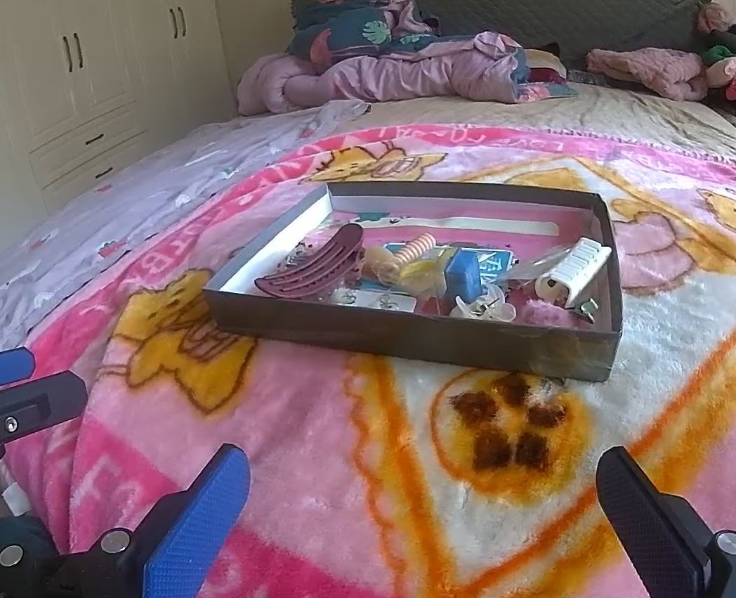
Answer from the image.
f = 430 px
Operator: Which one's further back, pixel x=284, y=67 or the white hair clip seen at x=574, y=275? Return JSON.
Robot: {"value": "pixel x=284, y=67"}
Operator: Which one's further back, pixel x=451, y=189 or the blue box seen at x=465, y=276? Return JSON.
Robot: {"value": "pixel x=451, y=189"}
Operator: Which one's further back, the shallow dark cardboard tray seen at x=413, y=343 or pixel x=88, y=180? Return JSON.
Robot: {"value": "pixel x=88, y=180"}
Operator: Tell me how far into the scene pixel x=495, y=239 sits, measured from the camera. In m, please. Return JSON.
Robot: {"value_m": 0.39}
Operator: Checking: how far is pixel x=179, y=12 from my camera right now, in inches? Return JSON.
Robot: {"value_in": 85}
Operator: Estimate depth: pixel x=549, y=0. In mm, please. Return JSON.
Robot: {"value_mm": 1495}
